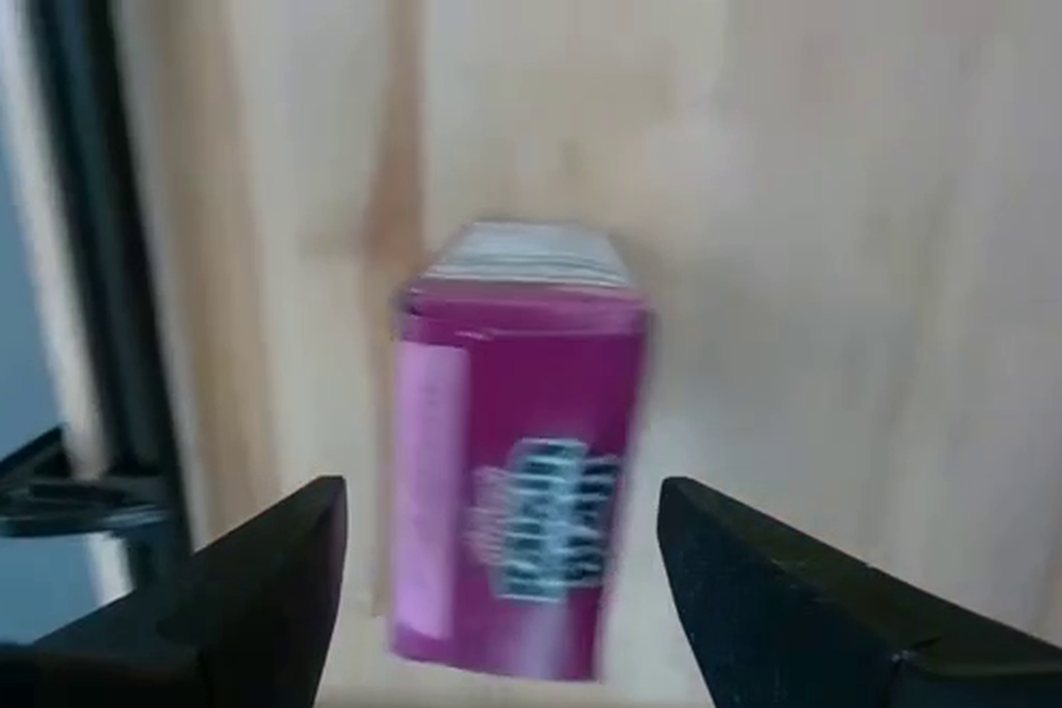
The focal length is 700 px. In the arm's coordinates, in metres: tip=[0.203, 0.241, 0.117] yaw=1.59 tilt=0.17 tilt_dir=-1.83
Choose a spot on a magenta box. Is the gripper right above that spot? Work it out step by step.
Magenta box: pixel (523, 493)
Where the gripper would land: (515, 503)
Error right in the picture ≈ 0.001 m
Error up in the picture ≈ 0.002 m
Picture right, in the arm's axes = (cos(yaw), sin(yaw)) = (cos(1.59), sin(1.59)) = (-0.019, 1.000)
Picture up, in the arm's axes = (-sin(yaw), cos(yaw)) = (-1.000, -0.019)
Move = error right × picture right + error up × picture up = 0.001 × (-0.019, 1.000) + 0.002 × (-1.000, -0.019) = (-0.002, 0.001) m
Target = tip + move = (0.203, 0.241) + (-0.002, 0.001) = (0.201, 0.242) m
Distance to move = √((-0.002)² + 0.001²) = 0.002 m
Lined up (within 0.02 m)? 0.002 < 0.02, so yes
